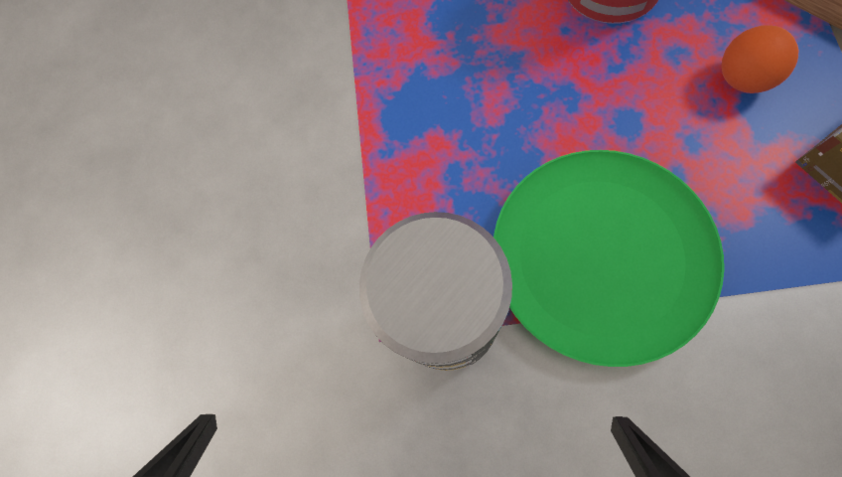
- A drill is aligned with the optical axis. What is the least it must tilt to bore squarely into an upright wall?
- 73 degrees
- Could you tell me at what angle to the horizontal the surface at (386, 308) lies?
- 0 degrees
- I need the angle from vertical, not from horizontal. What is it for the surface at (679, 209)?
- 65 degrees
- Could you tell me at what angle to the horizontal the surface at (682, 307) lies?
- 22 degrees
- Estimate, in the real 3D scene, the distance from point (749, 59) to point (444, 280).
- 265 millimetres
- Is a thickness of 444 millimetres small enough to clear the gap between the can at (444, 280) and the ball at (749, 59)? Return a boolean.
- false
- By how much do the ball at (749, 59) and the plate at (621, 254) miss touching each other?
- 78 millimetres
